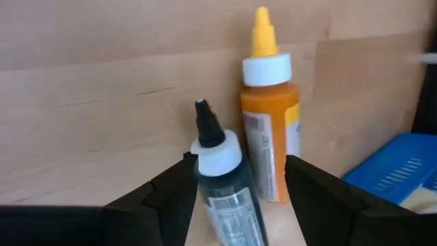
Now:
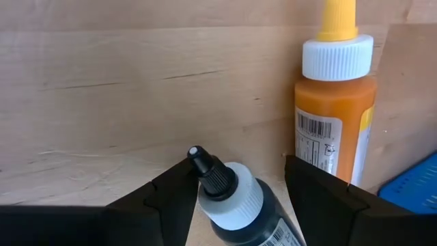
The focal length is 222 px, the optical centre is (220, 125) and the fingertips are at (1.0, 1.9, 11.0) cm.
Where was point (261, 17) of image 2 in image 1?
[207, 43]
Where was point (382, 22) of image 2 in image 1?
[310, 40]
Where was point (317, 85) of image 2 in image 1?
[254, 90]
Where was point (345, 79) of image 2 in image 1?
[272, 84]
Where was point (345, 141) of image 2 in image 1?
[276, 132]
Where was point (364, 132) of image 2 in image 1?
[292, 125]
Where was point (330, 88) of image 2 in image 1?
[263, 92]
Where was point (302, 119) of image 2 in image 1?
[246, 119]
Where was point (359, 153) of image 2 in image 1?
[290, 142]
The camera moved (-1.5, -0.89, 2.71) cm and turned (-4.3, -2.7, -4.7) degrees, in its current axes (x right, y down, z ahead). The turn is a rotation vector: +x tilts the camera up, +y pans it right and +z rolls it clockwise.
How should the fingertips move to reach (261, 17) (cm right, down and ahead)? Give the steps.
Same point in image 1: (207, 43)
Lens distortion: small
Corrected for the turn = (207, 43) rotated by (4.3, 2.7, 4.7) degrees = (225, 23)
Disparity in x = 225 − 261 = -36 px
Pixels from centre = 225 − 220 = 5 px
Depth = (focal length × move right − pixels from centre × move ahead) / disparity = (222 × (-1.5) − 5 × 2.71) / (-36) = (-333 − 13.55) / (-36) = -346.55 / (-36) = 9.6 cm
Right of the camera = (x − centre x) × depth / focal length = (261 − 220) × 9.6 / 222 = 1.8 cm
Down from the camera = (y − centre y) × depth / focal length = (17 − 125) × 9.6 / 222 = -4.7 cm
From the fingertips = (right, down, depth) − fingertips = (1.8, -4.7, 9.6) − (1.0, 1.9, 11.0) = (0.8, -6.6, -1.4) cm
Would the fingertips close on that exact spot? no
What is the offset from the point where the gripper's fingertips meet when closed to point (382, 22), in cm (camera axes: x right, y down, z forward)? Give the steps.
Same point in image 1: (310, 40)
Lens distortion: small
Corrected for the turn = (310, 40) rotated by (4.3, 2.7, 4.7) degrees = (333, 27)
Disparity in x = 333 − 382 = -49 px
Pixels from centre = 333 − 220 = 113 px
Depth = (focal length × move right − pixels from centre × move ahead) / disparity = (222 × (-1.5) − 113 × 2.71) / (-49) = (-333 − 306.23) / (-49) = -639.23 / (-49) = 13.0 cm
Right of the camera = (x − centre x) × depth / focal length = (382 − 220) × 13.0 / 222 = 9.5 cm
Down from the camera = (y − centre y) × depth / focal length = (22 − 125) × 13.0 / 222 = -6.0 cm
From the fingertips = (right, down, depth) − fingertips = (9.5, -6.0, 13.0) − (1.0, 1.9, 11.0) = (8.5, -7.9, 2.0) cm
Would the fingertips close on that exact spot? no
